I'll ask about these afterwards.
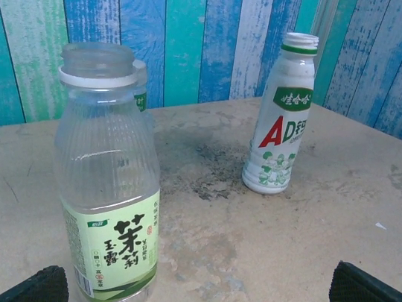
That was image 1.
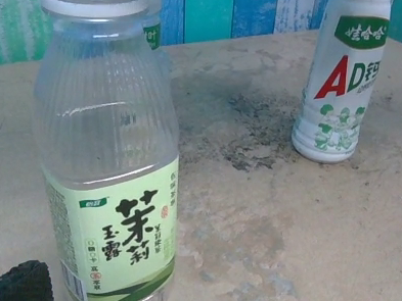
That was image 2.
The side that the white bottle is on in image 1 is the right.
